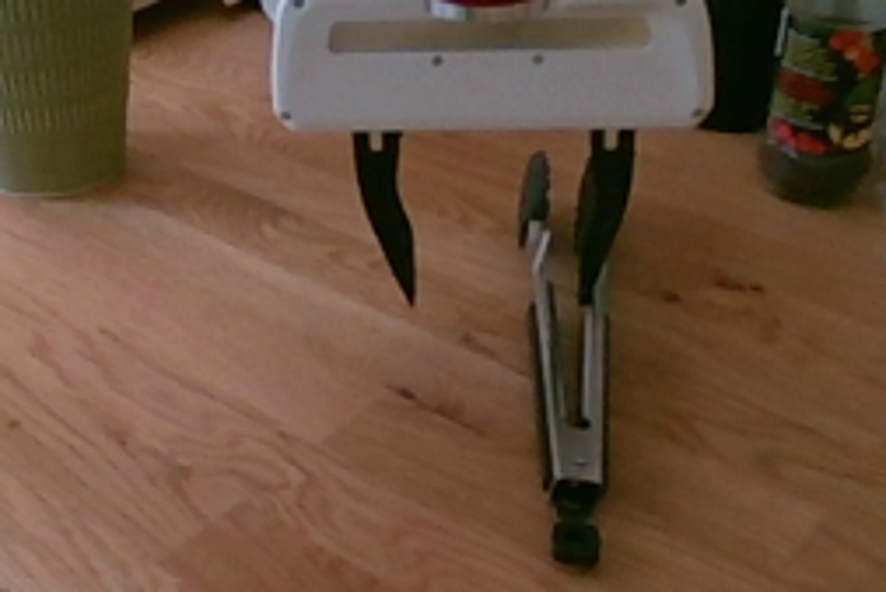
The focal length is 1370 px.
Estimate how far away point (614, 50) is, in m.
0.599
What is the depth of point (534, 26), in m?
0.602
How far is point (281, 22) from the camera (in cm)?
61.5
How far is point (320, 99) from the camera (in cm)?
62.9
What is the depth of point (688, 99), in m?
0.605
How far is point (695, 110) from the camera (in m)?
0.607
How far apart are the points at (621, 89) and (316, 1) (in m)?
0.140
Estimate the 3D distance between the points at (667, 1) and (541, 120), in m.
0.077
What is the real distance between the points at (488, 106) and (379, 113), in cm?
5.0
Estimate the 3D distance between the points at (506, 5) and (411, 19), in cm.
4.6
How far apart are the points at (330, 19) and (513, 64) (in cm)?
8.4
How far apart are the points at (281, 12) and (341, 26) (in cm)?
2.7
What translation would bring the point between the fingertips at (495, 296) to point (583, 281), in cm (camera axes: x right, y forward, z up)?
4.0, -2.3, 0.7
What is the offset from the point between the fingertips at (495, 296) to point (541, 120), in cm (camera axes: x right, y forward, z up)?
1.4, -6.7, 8.0
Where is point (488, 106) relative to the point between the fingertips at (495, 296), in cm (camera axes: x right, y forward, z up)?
-1.0, -6.8, 8.6
